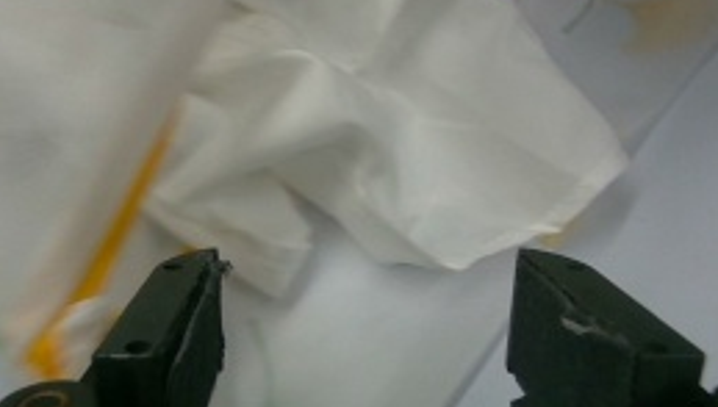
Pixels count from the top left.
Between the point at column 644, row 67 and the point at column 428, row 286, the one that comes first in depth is the point at column 428, row 286.
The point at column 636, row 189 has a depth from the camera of 0.201 metres.
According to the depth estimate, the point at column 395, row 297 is 0.181 metres from the camera.
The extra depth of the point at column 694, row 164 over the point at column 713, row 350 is 0.037 metres.
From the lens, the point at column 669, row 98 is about 0.223 metres away.
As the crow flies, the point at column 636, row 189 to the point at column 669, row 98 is 0.044 metres.
